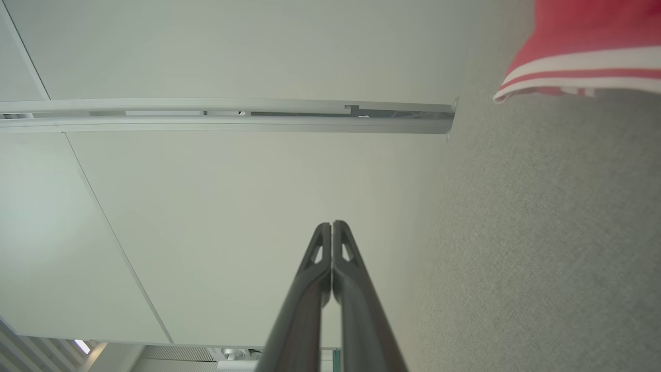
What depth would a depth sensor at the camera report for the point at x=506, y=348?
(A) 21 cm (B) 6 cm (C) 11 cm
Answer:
A
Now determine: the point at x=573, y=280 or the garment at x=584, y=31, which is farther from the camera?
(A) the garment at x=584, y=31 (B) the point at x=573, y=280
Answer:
B
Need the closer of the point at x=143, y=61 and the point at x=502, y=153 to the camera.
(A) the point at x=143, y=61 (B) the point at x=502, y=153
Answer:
B
